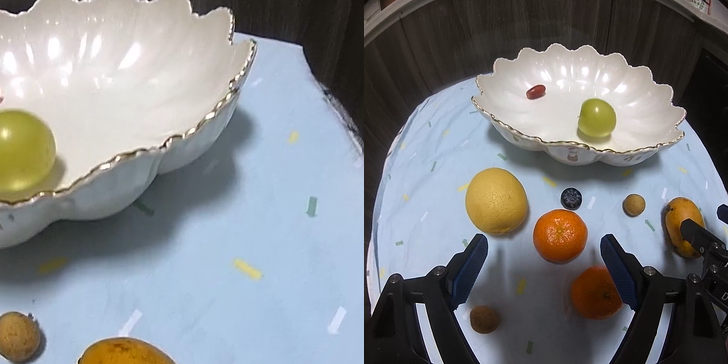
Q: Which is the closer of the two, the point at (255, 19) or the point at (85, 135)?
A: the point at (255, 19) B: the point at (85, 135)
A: B
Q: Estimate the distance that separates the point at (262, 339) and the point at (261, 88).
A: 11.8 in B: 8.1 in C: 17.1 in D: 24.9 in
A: B
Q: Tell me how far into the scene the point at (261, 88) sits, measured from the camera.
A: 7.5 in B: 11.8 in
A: B
